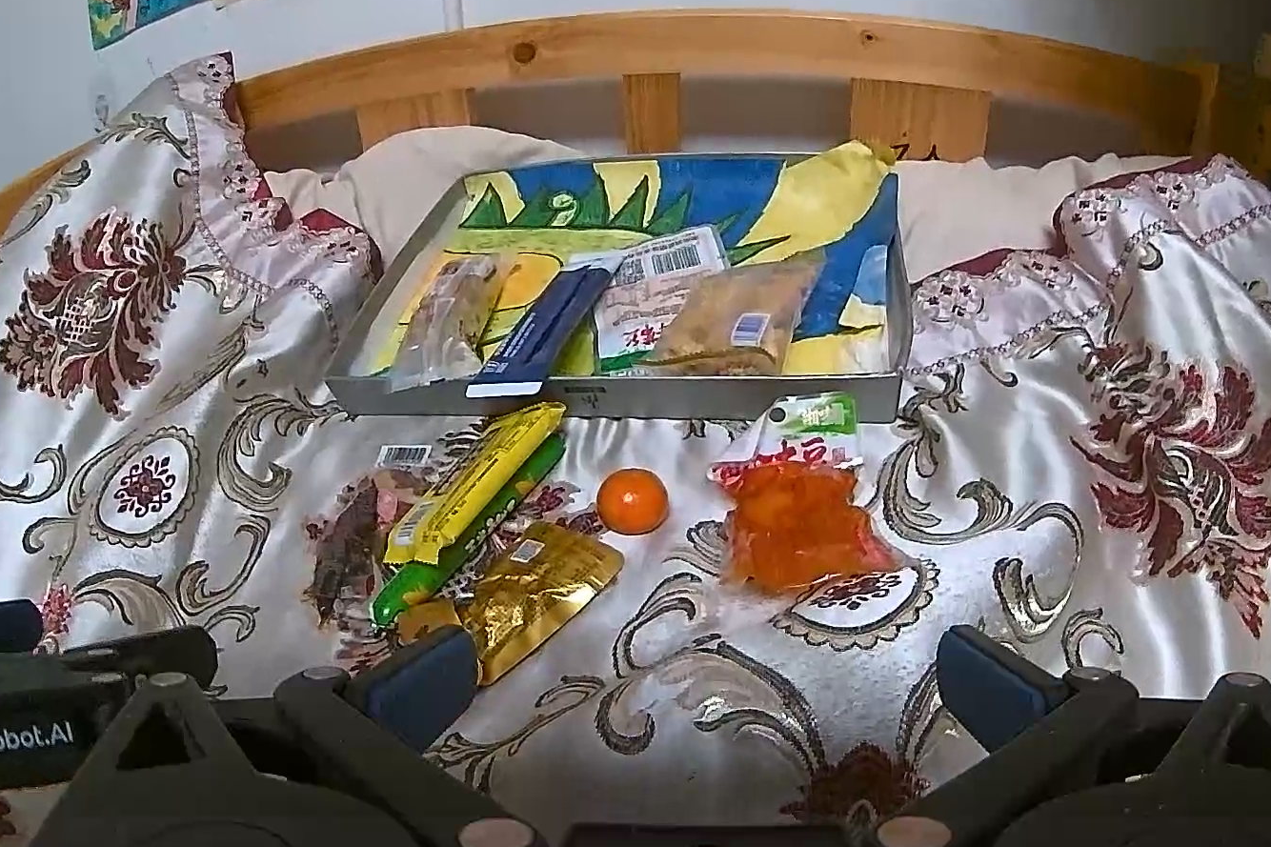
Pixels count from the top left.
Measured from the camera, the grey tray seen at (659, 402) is 0.385 metres away.
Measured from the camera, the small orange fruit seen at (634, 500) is 0.334 metres away.
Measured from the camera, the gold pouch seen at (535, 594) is 0.302 metres away.
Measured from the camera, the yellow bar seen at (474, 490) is 0.332 metres away.
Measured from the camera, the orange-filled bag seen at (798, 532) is 0.300 metres away.
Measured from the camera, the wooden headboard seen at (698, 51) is 0.515 metres away.
